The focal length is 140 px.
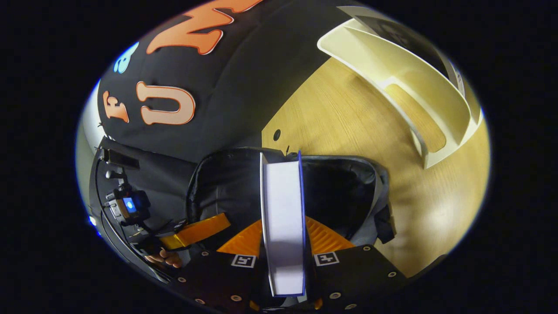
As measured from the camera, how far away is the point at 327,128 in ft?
1.210

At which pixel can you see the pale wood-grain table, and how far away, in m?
(348, 117), 0.309 m

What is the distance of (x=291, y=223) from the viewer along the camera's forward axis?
0.109m

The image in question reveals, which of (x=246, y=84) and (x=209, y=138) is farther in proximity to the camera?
(x=209, y=138)

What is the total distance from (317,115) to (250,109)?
0.318 meters

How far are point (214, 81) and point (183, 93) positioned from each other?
134mm

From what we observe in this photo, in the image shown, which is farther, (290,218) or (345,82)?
(345,82)

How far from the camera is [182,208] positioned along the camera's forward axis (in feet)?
2.431

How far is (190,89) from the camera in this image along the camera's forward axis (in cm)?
36.8

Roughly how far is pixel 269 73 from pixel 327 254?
1.776 ft

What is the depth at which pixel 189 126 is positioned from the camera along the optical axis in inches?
22.36

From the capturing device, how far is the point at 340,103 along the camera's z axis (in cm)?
33.1

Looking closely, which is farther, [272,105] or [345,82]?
[272,105]

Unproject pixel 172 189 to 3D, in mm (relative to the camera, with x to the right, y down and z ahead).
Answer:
(-715, 221, 708)

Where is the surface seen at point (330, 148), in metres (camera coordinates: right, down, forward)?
(0.134, -0.038, 0.352)

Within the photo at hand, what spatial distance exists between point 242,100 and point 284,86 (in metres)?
0.180

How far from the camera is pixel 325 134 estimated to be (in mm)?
374

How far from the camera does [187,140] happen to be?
2.171 ft
